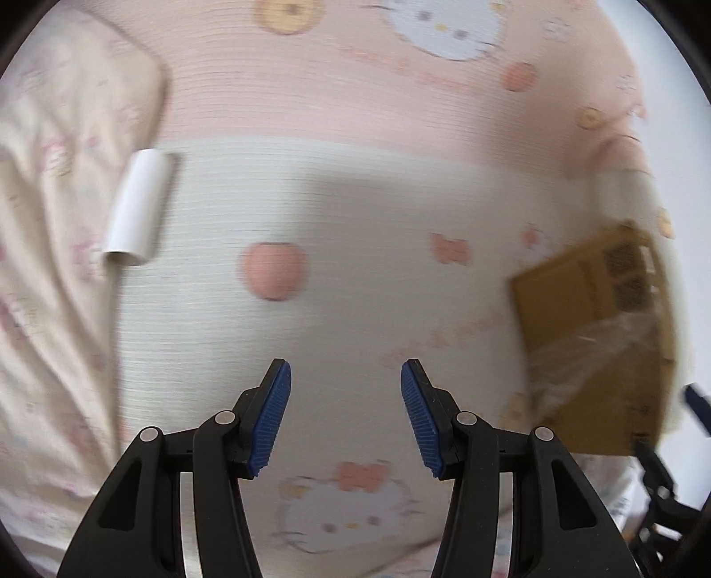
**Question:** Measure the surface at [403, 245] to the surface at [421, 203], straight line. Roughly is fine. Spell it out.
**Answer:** Six centimetres

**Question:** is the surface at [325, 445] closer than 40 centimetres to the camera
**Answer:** Yes

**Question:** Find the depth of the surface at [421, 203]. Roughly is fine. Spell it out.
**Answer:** Twenty-eight centimetres

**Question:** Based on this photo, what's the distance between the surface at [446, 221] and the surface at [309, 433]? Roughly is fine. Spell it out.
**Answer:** Twenty-six centimetres

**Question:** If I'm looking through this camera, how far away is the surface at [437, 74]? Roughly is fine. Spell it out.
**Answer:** Twenty-five centimetres

